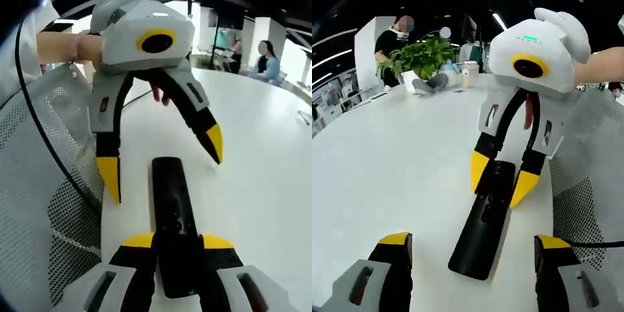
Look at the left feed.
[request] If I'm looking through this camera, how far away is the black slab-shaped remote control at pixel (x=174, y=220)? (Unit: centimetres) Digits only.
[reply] 11.1
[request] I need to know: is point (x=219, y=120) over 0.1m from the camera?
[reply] Yes
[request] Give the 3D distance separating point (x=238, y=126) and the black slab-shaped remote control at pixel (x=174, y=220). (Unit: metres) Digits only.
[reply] 0.221
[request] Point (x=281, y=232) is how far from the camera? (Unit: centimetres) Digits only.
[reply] 9.2
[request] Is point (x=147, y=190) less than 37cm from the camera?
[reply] Yes
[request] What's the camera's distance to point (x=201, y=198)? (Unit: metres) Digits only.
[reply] 0.143
